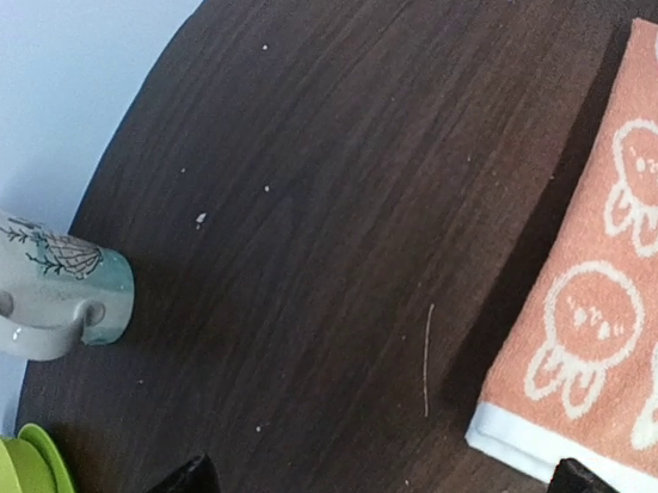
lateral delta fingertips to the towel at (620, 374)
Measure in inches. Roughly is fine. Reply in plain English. To line the gripper up with the towel at (620, 374), it needs to move 4 inches to the right.
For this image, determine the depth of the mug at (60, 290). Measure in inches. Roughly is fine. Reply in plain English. From where the picture was taken, the mug at (60, 290) is about 8 inches away.
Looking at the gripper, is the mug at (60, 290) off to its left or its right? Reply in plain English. Relative to the gripper, the mug at (60, 290) is on the left.
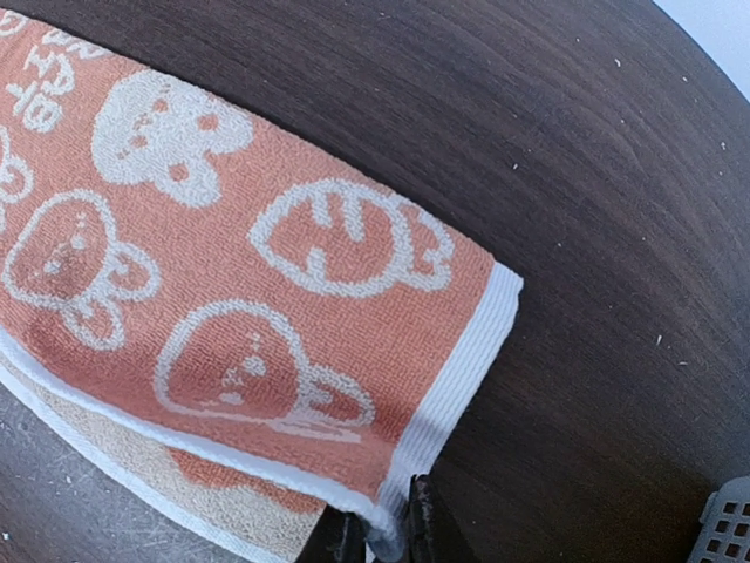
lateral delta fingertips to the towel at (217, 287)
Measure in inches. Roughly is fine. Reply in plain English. To line the gripper up with the towel at (217, 287), it needs to move 2 inches to the left.
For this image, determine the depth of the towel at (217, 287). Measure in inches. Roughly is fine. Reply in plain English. From where the picture was taken, the towel at (217, 287) is about 5 inches away.
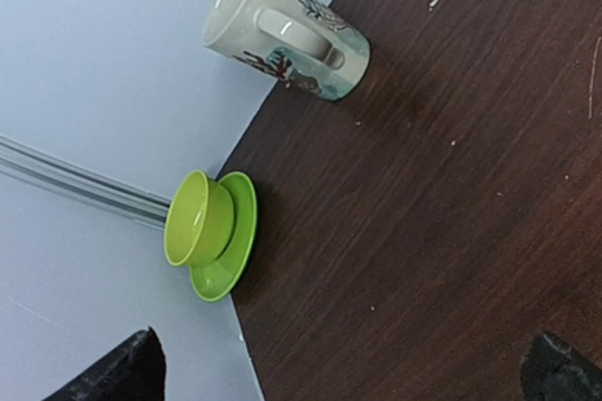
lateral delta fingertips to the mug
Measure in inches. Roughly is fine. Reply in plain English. To line the gripper up with the mug, it needs to move 2 inches to the left.
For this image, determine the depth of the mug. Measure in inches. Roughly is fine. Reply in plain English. From where the picture was taken, the mug is about 12 inches away.
